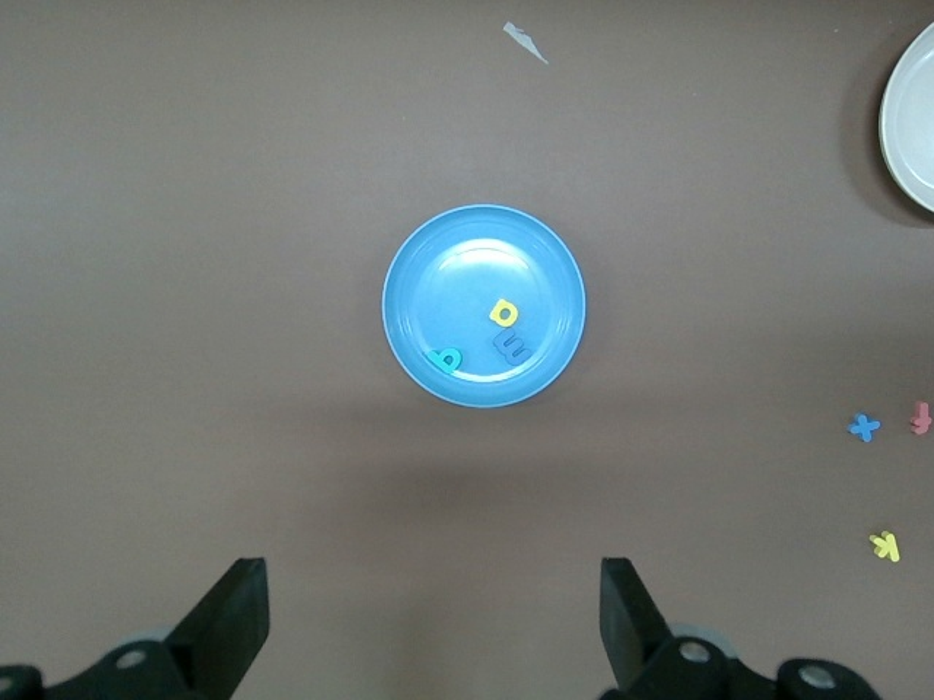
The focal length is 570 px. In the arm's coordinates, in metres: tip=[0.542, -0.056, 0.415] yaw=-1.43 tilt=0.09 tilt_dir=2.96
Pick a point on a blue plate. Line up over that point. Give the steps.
Blue plate: pixel (467, 270)
Going straight down, the gripper lands at: (472, 348)
Error right in the picture ≈ -0.004 m
Error up in the picture ≈ 0.078 m
Picture right, in the arm's axes = (cos(yaw), sin(yaw)) = (cos(-1.43), sin(-1.43)) = (0.140, -0.990)
Picture up, in the arm's axes = (-sin(yaw), cos(yaw)) = (0.990, 0.140)
Move = error right × picture right + error up × picture up = -0.004 × (0.140, -0.990) + 0.078 × (0.990, 0.140) = (0.077, 0.015) m
Target = tip + move = (0.542, -0.056) + (0.077, 0.015) = (0.619, -0.041) m
Length of the move = √(0.077² + 0.015²) = 0.078 m
Lined up before moving (within 0.02 m)? 0.078 ≥ 0.02, so no
